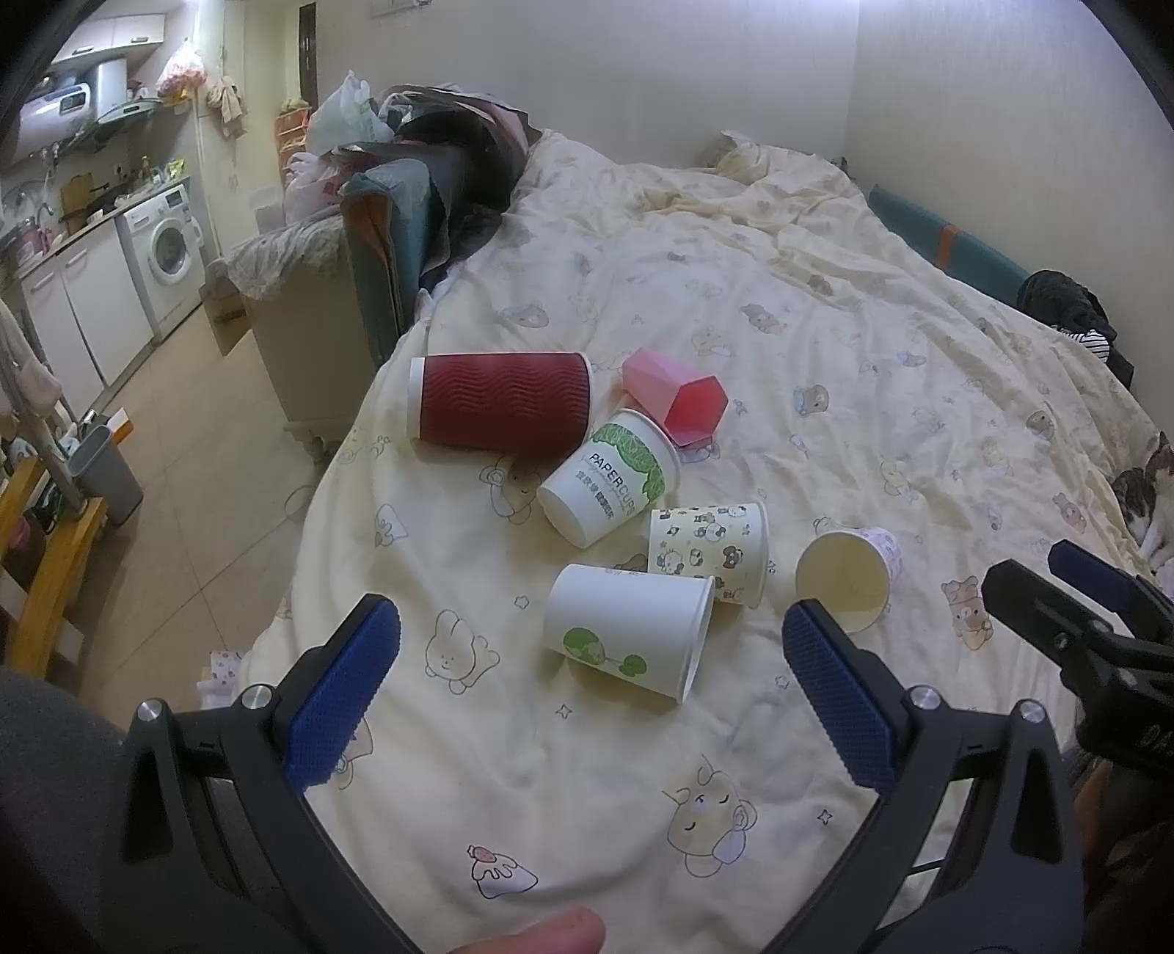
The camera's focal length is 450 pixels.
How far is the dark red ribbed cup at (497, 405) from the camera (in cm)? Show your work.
Real size ≈ 12.7 cm
Edges: (408, 405), (590, 405)
Size in pixels = 590 − 408 = 182 px
Depth = focal length × real size / size in pixels = 450 × 12.7 / 182 = 31.4 cm
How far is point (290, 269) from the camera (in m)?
0.60
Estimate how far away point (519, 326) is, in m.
0.45
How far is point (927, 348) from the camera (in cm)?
57.2
